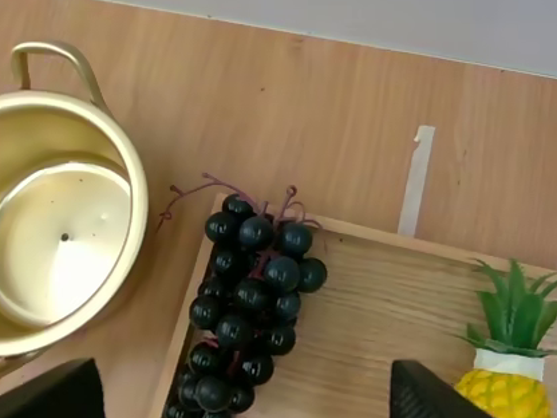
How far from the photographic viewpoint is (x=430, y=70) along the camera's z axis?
0.395 metres

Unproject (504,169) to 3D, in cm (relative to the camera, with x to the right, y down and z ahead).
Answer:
(16.1, -2.8, 36.3)

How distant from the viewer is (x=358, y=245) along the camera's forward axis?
0.349 meters

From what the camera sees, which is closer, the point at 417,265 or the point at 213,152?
the point at 417,265

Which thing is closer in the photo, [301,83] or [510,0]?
[510,0]

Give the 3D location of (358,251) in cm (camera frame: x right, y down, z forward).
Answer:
(5.4, 2.9, 34.9)

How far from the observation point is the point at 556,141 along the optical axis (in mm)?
365

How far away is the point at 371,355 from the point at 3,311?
253 millimetres

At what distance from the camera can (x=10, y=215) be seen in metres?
0.391

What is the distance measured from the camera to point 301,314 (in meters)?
0.341

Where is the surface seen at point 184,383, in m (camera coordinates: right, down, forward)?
(-0.056, 0.105, 0.307)

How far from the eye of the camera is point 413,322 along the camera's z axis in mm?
331

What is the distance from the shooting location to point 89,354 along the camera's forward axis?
14.17 inches

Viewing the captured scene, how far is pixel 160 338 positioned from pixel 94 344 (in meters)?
0.047

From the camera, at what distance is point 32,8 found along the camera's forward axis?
1.505ft

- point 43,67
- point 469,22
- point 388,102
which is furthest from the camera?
point 43,67

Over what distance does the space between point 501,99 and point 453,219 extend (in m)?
0.101

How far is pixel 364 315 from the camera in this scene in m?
0.336

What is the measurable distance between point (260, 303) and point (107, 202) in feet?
0.509

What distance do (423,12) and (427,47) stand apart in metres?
0.038

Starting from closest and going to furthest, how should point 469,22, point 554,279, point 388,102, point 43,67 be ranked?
point 554,279 < point 469,22 < point 388,102 < point 43,67

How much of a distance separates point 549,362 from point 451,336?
6.3 cm

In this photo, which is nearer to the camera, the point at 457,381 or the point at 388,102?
the point at 457,381
